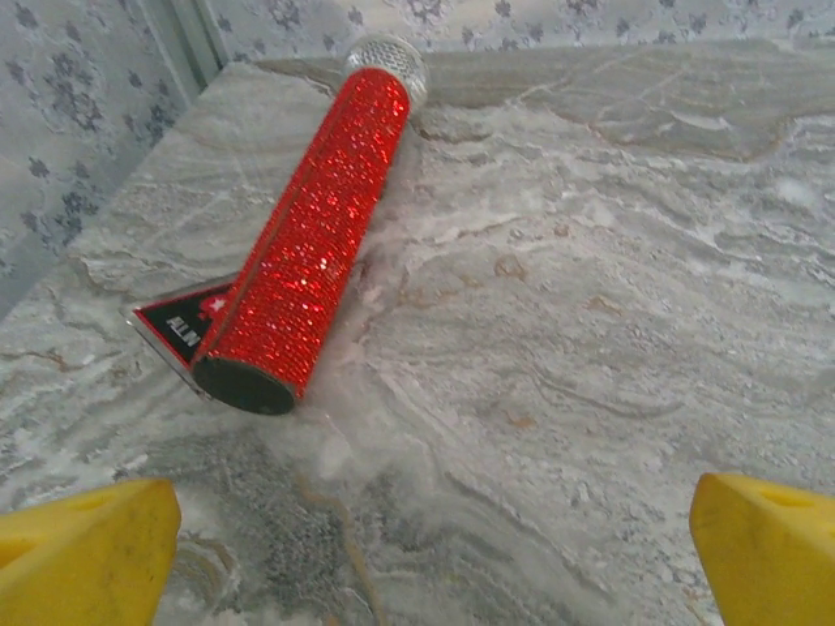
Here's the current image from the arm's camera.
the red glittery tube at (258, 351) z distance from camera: 166 mm
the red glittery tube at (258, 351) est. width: 37 mm
